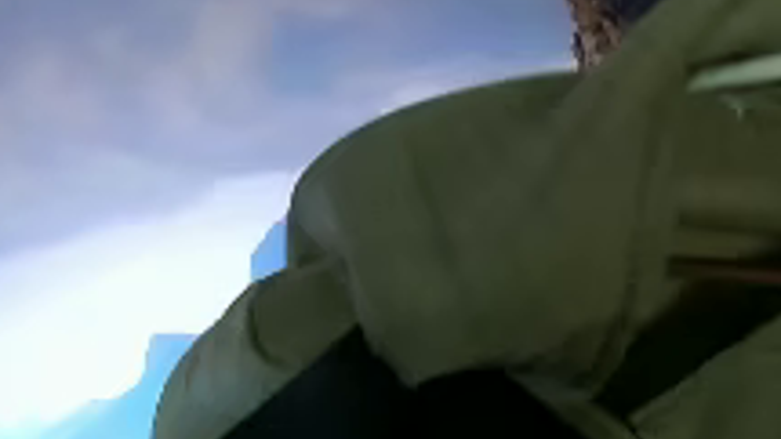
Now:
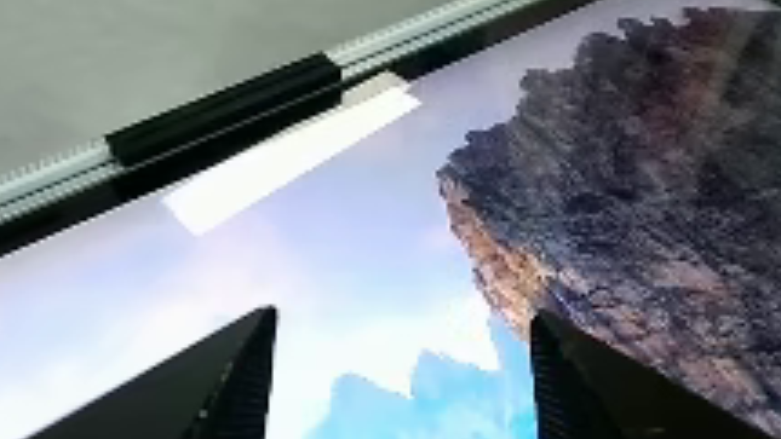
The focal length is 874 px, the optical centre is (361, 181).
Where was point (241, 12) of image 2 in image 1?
out of view
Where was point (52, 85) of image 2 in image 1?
out of view
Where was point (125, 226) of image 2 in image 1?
out of view
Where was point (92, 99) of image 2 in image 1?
out of view
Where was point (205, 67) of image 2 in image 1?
out of view
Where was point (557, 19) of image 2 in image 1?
out of view
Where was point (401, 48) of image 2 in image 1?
out of view
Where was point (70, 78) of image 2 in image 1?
out of view
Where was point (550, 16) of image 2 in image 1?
out of view
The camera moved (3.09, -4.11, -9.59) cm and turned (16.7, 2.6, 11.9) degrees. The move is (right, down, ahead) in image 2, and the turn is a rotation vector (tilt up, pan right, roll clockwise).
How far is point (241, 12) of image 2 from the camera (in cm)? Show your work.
Same point in image 1: out of view, so can't triangulate
Depth by eye ~ 238.4 cm
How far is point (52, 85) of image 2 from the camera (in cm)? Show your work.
Same point in image 1: out of view, so can't triangulate
Depth by eye ~ 214.8 cm
